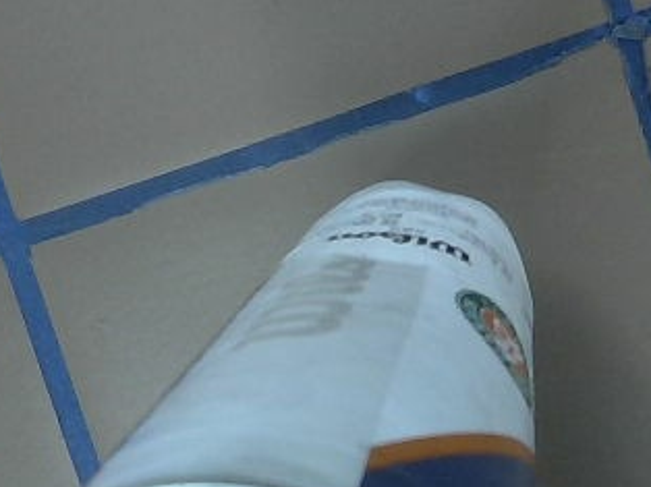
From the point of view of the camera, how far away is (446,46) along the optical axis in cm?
35.3

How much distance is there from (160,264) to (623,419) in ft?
0.606

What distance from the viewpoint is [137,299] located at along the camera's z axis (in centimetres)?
37.8

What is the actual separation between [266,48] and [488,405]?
0.731 ft

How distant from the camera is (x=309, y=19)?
0.361 metres

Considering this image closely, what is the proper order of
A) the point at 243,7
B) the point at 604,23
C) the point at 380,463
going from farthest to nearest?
the point at 243,7 → the point at 604,23 → the point at 380,463

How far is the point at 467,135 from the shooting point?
0.354 meters

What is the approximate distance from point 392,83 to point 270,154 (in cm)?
5.3

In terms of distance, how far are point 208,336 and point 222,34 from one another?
4.51 inches

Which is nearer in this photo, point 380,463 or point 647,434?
point 380,463

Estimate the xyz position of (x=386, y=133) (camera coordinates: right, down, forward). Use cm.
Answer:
(2.3, -4.1, 35.9)

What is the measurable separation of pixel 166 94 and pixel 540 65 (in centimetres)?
14.1

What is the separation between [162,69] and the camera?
371mm

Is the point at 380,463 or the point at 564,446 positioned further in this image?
the point at 564,446

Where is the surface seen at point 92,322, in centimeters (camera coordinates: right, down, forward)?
(-8.8, 3.0, 38.2)

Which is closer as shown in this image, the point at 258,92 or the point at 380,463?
the point at 380,463

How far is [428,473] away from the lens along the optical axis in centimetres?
14.6

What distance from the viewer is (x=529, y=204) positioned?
351mm

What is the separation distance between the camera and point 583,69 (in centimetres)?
34.5

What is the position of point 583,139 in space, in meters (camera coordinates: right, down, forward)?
(0.095, -0.038, 0.347)

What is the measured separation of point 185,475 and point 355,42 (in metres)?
0.244

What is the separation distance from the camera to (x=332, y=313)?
19.0 centimetres

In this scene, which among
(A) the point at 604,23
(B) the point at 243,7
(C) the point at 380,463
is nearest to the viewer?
(C) the point at 380,463
